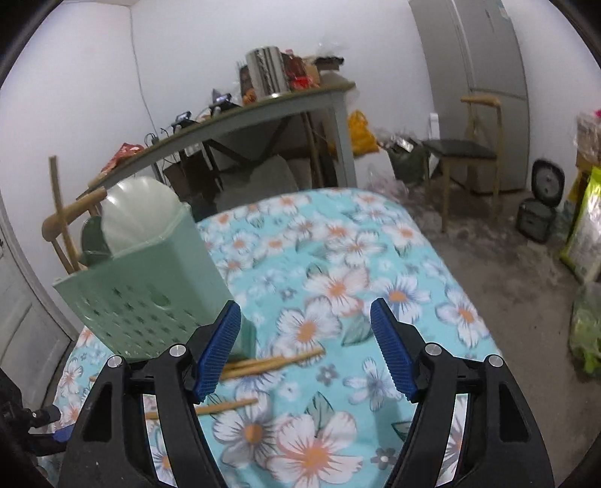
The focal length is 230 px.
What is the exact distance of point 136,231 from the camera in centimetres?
12.3

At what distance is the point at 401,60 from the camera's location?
1299mm

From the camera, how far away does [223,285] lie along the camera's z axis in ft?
0.623

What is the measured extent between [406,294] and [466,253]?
971 millimetres

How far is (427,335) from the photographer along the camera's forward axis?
165 millimetres

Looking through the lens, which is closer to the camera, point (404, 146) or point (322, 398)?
point (322, 398)

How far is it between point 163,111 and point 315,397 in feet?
8.028

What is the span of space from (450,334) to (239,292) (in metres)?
0.234

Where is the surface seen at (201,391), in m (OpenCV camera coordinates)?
(-0.037, 0.050, 0.063)

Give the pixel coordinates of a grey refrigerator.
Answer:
(484, 75)

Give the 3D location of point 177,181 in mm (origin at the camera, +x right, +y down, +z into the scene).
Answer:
(-901, -459, 1379)

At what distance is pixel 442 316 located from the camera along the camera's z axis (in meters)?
0.175

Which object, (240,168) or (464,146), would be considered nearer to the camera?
(464,146)

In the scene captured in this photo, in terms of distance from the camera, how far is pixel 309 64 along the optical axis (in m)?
1.214

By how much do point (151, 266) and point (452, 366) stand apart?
164 mm

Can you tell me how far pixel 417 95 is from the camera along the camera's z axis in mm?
1456

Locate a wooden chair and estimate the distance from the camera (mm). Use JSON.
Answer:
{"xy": [469, 149], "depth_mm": 885}

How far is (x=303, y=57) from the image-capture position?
53.71 inches

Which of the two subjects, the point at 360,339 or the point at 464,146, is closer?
the point at 360,339
